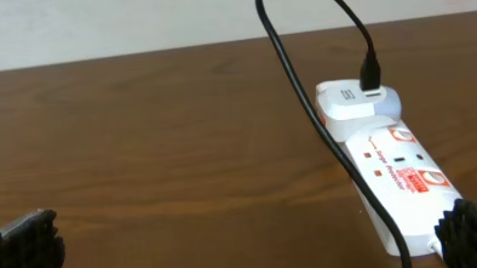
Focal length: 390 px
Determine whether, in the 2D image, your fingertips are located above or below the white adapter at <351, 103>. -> below
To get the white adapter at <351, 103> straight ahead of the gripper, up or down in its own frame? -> down
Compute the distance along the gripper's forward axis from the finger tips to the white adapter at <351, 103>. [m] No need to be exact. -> 0.25
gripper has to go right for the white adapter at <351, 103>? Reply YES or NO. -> YES
